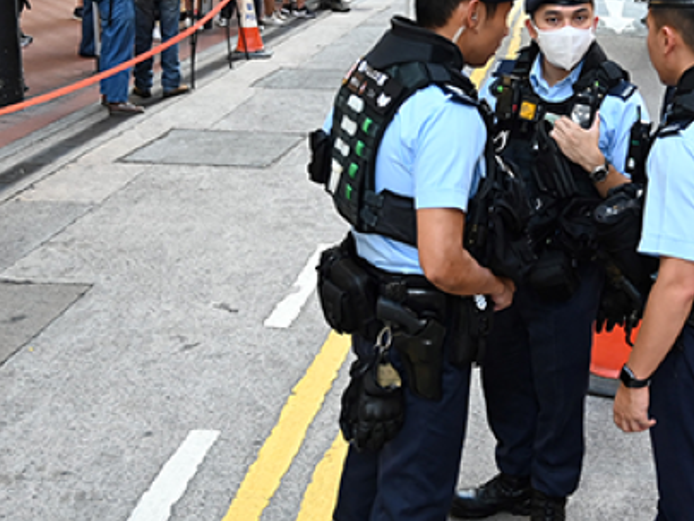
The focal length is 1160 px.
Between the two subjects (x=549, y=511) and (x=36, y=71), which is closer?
(x=549, y=511)

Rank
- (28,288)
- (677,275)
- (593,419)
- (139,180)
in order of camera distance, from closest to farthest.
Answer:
1. (677,275)
2. (593,419)
3. (28,288)
4. (139,180)

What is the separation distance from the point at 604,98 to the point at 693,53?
73cm

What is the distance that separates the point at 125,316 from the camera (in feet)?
20.9

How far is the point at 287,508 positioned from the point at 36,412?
141cm

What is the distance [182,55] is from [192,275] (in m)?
8.21

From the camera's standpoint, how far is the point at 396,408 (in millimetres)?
3180

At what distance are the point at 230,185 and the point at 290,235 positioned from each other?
133cm

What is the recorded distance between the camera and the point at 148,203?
8461 mm

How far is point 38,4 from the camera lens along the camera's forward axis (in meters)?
18.2

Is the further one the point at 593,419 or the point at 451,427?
the point at 593,419

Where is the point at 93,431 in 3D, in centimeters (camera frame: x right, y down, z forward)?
(-104, 71, 509)

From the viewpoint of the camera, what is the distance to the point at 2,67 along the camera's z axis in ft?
36.4

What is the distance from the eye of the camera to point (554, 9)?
3.98 metres

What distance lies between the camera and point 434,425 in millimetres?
3204

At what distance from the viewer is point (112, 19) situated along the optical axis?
11216mm

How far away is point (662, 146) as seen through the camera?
2.97 metres

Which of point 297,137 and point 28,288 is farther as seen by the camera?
point 297,137

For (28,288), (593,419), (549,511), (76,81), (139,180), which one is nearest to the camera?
(549,511)

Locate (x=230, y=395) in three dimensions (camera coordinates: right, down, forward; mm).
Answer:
(-512, 605, 5401)

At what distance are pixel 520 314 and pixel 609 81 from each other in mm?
889

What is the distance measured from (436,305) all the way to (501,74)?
1.46m

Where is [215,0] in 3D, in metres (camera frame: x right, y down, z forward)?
(-1.92, -3.87, 17.75)
